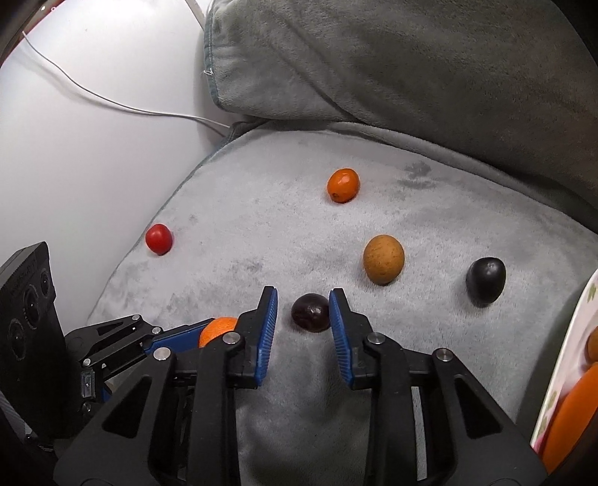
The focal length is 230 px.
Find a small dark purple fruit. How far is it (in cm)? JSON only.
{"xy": [310, 311], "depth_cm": 12.4}
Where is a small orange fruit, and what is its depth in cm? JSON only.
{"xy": [342, 185], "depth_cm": 17.0}
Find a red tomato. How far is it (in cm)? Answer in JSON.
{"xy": [159, 239], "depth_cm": 21.7}
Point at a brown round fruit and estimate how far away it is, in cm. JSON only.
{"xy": [384, 259], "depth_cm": 12.0}
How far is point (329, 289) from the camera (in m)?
0.14
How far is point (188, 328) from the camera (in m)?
0.14
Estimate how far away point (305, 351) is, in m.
0.12
